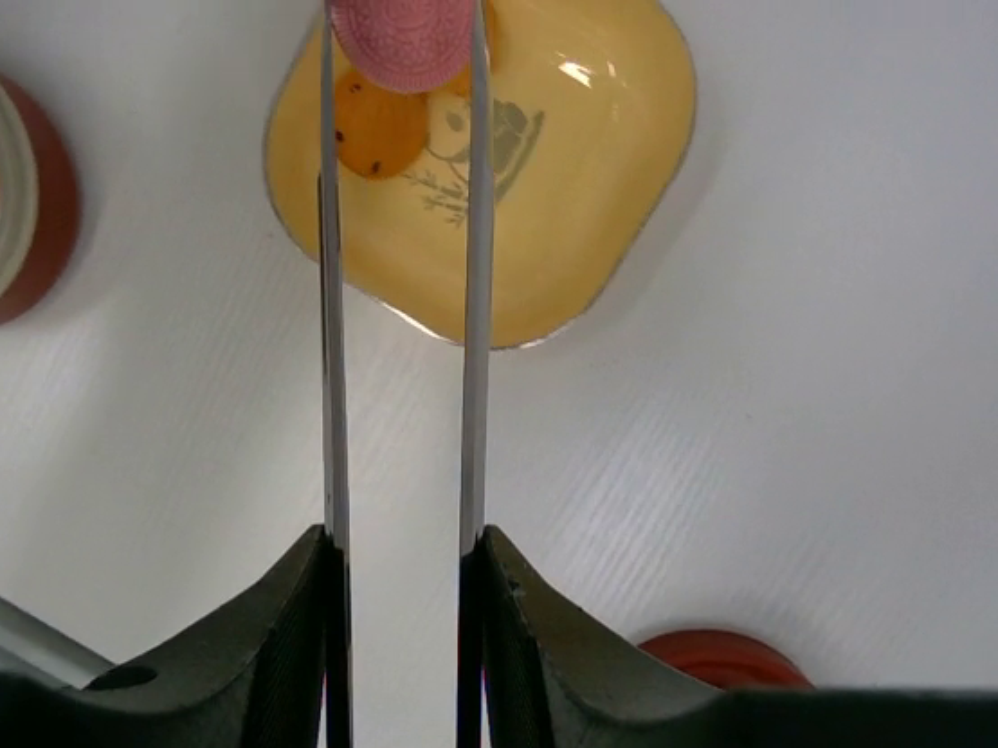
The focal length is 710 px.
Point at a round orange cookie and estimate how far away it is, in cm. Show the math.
Location: (382, 127)
Edge pixels: (335, 123), (427, 123)
Apparent span = 427 - 335 = 92 px
Actual span ~ 3.7 cm
Distance from the camera = focal length * actual span / apparent span = 710 * 3.7 / 92 = 28.6 cm
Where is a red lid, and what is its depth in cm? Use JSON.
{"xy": [723, 658], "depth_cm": 30.2}
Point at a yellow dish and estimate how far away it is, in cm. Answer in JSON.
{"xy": [591, 72], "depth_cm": 27.4}
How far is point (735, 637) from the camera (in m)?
0.313
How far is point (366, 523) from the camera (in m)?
0.321
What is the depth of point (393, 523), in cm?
32.0
